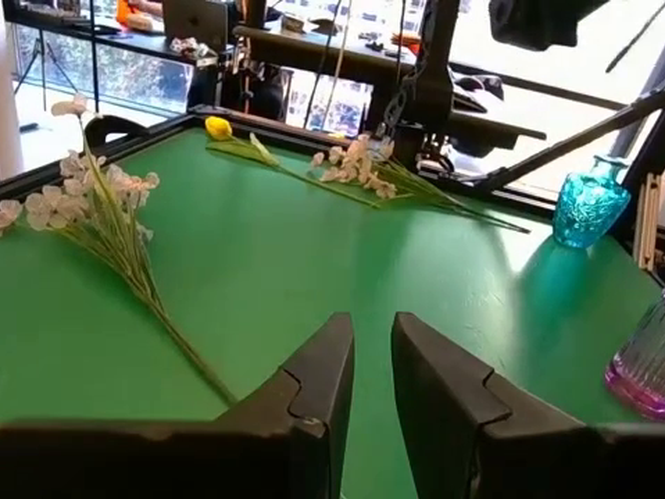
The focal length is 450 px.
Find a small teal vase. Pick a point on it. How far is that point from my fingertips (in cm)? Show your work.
Where the fingertips would meet: at (373, 333), depth: about 11.0 cm
Small teal vase: at (594, 199), depth: about 63.0 cm
Ahead = object depth - fingertip depth = 63.0 - 11.0 = 52.0 cm
Right of the fingertips: about 36.1 cm
Down from the fingertips: about -9.7 cm
Total distance = sqrt(ahead^2 + right^2 + down^2) = sqrt(52.0^2 + 36.1^2 + (-9.7)^2) = 64.0 cm
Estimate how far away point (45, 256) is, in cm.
39.5
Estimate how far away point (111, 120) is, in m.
0.633
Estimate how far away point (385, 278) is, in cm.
48.7
